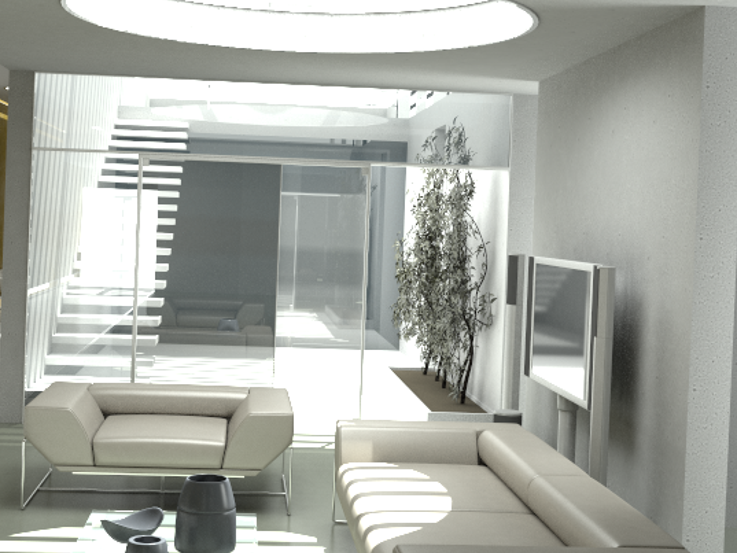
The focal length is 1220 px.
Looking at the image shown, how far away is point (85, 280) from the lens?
930 centimetres

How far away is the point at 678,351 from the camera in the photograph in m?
5.83

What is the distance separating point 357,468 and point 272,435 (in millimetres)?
817

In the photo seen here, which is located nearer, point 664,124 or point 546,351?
point 664,124

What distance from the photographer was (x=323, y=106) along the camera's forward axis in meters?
9.42

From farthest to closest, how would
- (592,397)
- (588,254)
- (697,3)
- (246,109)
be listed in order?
(246,109) > (588,254) > (592,397) > (697,3)

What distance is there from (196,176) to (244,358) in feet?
4.78

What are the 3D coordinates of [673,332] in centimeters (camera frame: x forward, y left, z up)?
(591, -146, -27)

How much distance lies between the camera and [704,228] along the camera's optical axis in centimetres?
567

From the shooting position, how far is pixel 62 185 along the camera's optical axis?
9.24 m

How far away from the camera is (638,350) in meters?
6.41

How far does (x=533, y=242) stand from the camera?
28.7 ft

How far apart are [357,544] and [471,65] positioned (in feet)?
12.8

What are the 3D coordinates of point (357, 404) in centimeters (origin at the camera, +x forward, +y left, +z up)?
(952, 9, -99)

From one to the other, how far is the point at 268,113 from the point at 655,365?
427 centimetres

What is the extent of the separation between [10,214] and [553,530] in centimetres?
574

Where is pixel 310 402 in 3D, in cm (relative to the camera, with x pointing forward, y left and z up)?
(949, 45, -98)

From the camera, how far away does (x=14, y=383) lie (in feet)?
30.4

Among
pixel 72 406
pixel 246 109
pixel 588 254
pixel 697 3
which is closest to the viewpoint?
pixel 697 3

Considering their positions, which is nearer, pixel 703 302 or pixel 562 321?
pixel 703 302

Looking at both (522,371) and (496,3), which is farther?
(522,371)

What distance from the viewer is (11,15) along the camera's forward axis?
21.6ft

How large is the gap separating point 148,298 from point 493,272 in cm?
284
